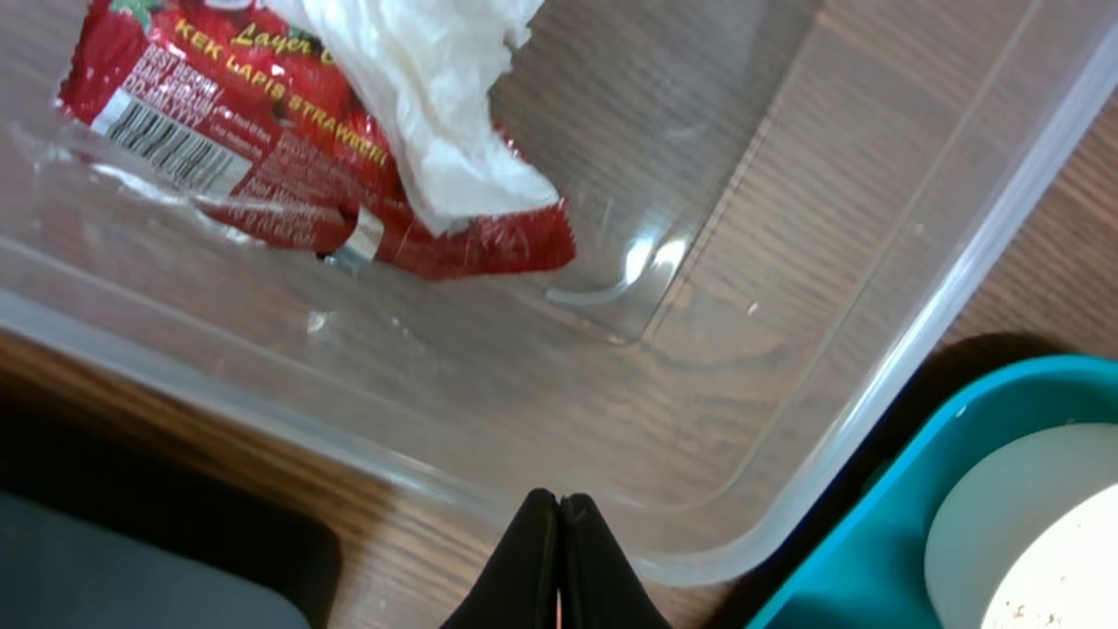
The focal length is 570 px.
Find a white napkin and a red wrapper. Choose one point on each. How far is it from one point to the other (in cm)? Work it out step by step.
White napkin: at (421, 51), depth ≈ 13.8 cm
Red wrapper: at (212, 89), depth ≈ 14.3 cm
Offset across the image ≈ 5.5 cm
Depth offset = 14.3 − 13.8 = 0.5 cm
Total distance = √(offset across the image² + depth offset²) = √(5.5² + 0.5²) = 5.5 cm
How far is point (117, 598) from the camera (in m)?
0.175
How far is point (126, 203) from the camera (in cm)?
18.2
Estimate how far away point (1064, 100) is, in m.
0.176
